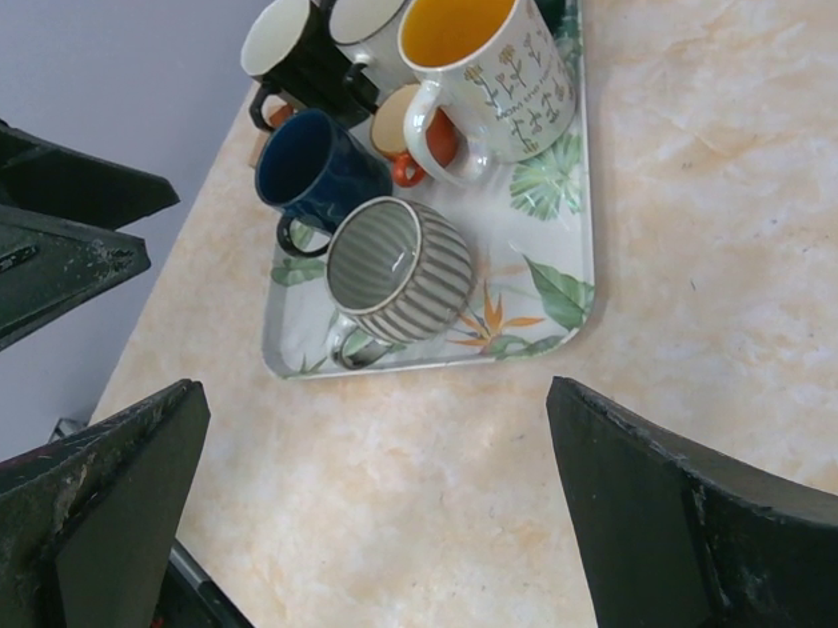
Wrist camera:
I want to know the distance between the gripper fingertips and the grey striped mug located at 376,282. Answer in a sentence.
Right now, the grey striped mug located at 376,282 is 27.9 cm from the gripper tips.
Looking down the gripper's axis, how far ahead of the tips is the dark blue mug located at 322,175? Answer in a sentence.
The approach depth from the fingertips to the dark blue mug located at 322,175 is about 28.3 cm.
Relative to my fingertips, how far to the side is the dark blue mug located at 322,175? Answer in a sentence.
The side-to-side move that centers the gripper on the dark blue mug located at 322,175 is 4.8 cm left.
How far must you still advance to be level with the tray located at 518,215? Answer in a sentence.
To be level with the tray, the gripper must still advance 25.3 cm.
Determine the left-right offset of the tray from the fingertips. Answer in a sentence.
The lateral shift required before the jaws line up with the tray is 10.0 cm right.
